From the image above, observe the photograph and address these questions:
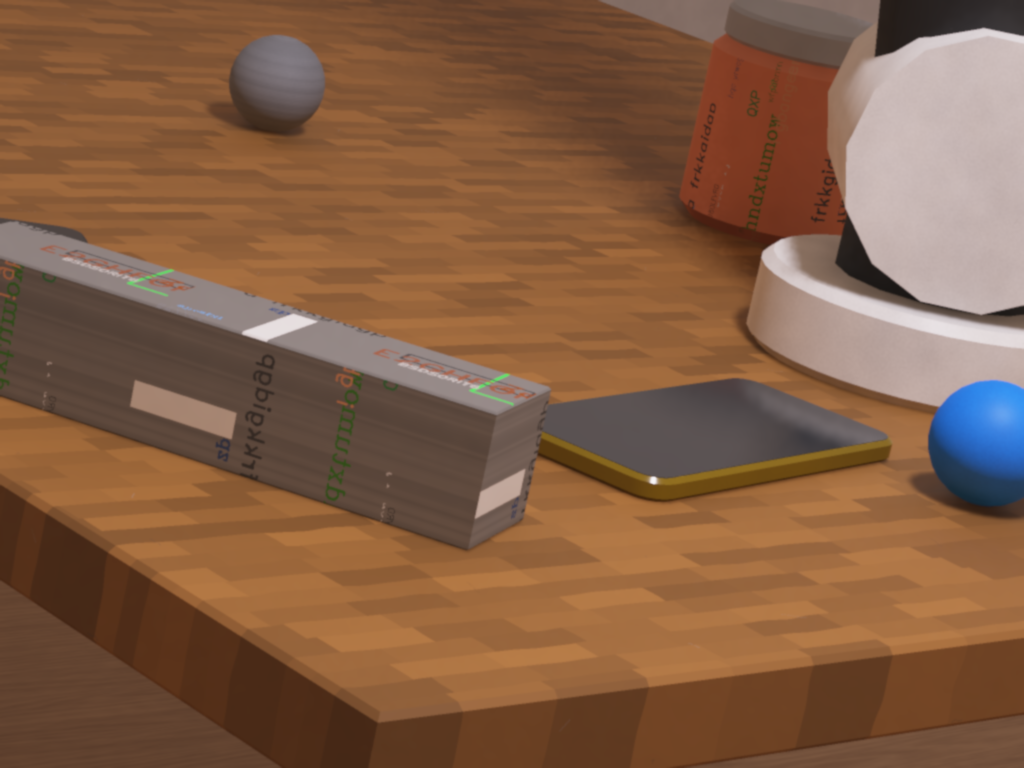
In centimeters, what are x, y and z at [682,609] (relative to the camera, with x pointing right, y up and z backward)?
(5.0, -6.6, -100.9)

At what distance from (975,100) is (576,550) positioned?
1.032 feet

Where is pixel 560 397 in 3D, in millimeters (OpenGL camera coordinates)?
(17, -5, -1206)

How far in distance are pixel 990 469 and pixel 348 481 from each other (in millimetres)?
248

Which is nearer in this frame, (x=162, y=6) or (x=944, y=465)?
(x=944, y=465)

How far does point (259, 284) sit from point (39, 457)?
0.854 ft

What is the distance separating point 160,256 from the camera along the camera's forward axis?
4.201 ft

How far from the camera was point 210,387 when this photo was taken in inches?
41.03

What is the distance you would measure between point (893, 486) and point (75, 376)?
29.6 cm

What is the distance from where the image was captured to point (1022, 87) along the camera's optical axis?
126.8cm

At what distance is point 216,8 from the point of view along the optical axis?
5.919ft

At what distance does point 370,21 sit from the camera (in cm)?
186.2

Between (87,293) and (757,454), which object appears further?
(757,454)

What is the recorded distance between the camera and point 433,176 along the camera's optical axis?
1515 millimetres

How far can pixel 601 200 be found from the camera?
1.539m

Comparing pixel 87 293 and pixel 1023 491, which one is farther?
pixel 1023 491

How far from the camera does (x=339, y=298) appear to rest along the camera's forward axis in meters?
1.275

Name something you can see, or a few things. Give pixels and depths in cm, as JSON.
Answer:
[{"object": "ball", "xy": [277, 83], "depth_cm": 151.1}, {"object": "phone", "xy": [703, 439], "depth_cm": 116.0}]
